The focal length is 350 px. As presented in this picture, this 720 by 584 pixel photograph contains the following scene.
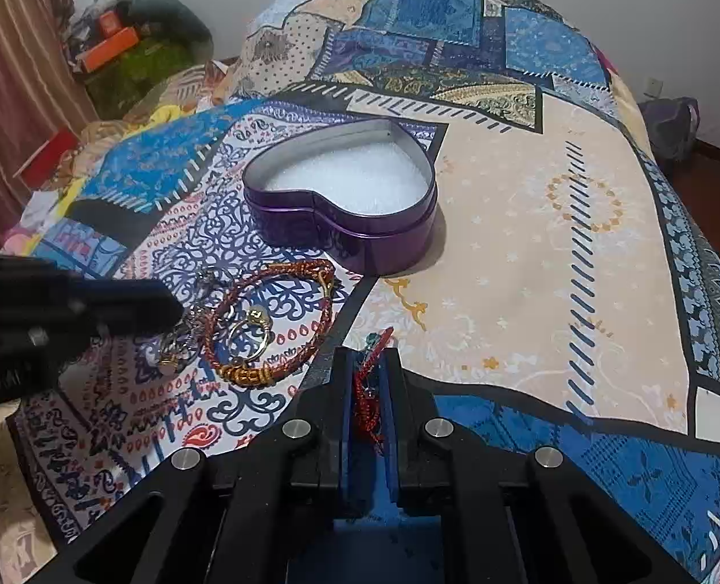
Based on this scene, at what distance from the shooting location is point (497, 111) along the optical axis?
25.1 cm

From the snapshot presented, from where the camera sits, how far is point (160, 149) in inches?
11.63

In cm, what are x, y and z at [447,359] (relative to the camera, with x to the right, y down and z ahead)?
(3.4, 2.7, 13.5)

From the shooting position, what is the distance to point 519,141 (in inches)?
9.08

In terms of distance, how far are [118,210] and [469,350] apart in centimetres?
26.3

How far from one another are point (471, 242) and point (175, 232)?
0.190 m

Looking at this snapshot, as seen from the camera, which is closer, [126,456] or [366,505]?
[366,505]

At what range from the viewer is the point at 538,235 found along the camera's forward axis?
0.177 metres

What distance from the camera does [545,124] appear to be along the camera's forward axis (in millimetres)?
244

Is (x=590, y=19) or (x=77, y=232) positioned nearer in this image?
(x=77, y=232)

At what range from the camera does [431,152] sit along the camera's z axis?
22.7cm

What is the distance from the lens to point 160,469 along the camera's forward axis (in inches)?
2.41

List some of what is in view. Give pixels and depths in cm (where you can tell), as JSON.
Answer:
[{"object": "bedspread", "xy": [543, 267], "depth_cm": 16.4}, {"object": "purple heart-shaped tin", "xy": [359, 232], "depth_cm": 15.0}, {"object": "gold ring", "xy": [250, 331]}, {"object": "red string bracelet", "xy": [364, 398]}, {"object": "clasp", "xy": [182, 341], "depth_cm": 15.1}]

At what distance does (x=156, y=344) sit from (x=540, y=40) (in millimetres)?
740

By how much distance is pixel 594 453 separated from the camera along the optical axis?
0.096 m

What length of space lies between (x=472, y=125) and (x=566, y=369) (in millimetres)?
196

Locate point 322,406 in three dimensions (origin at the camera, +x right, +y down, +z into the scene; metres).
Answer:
(-0.010, 0.030, 0.090)

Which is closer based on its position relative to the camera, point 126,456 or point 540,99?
point 126,456
